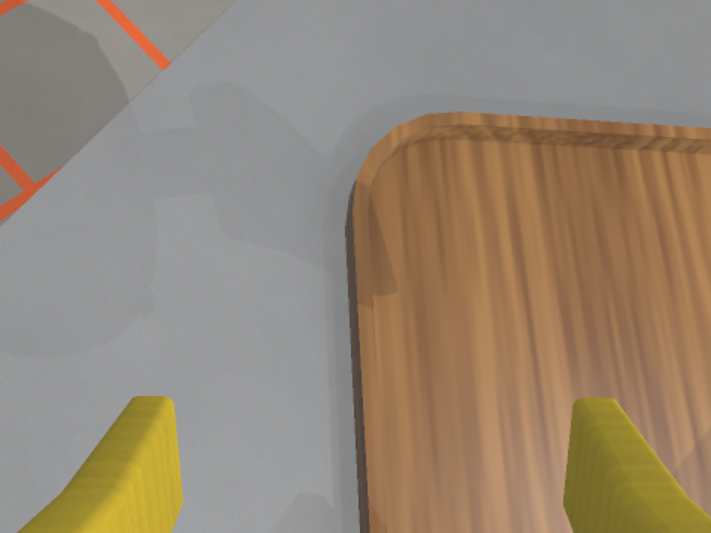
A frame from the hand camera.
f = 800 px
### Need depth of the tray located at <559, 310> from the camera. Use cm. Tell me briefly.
The depth of the tray located at <559, 310> is 20.1 centimetres.

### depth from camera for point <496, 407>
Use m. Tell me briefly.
The range from the camera to point <496, 407> is 0.188 metres.

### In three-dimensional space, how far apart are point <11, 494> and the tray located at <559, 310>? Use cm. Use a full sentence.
In the real scene, point <11, 494> and the tray located at <559, 310> are separated by 13.3 centimetres, point to point.

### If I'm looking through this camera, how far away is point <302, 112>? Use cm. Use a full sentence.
The estimated depth of point <302, 112> from the camera is 21.3 centimetres.

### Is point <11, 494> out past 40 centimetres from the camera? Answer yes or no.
no

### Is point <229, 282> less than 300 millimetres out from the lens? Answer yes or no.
yes

